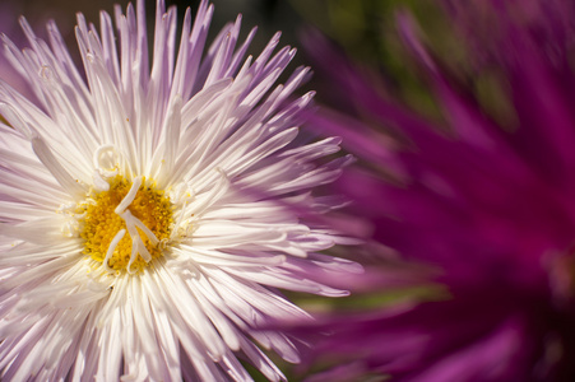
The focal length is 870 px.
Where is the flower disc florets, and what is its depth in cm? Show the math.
Position in the image: (124, 220)
Edge pixels: (96, 260), (157, 190)
Apparent size = sqrt((157 - 96)**2 + (260 - 190)**2) = 93 px
Real size ~ 1.8 cm
Depth = focal length * real size / apparent size = 870 * 1.8 / 93 = 16.8 cm
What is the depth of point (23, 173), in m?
0.163
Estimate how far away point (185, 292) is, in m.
0.156
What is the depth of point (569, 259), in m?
0.111
